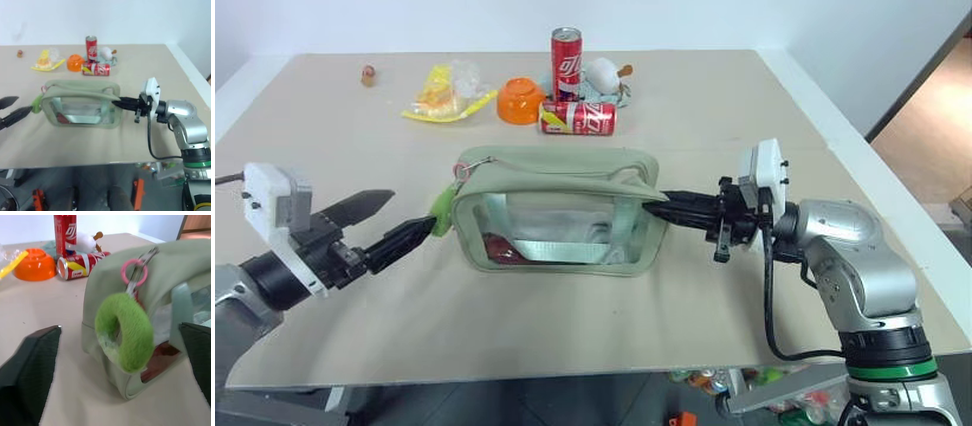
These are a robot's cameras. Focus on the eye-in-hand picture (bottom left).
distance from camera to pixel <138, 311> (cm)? Around 11.7 cm
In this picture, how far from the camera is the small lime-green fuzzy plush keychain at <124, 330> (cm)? Around 11.7 cm
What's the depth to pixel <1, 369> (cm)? Around 6.1 cm
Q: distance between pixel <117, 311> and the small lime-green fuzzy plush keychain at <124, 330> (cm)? Around 1.6 cm
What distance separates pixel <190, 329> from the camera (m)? Around 0.089 m
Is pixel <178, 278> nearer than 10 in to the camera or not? Yep
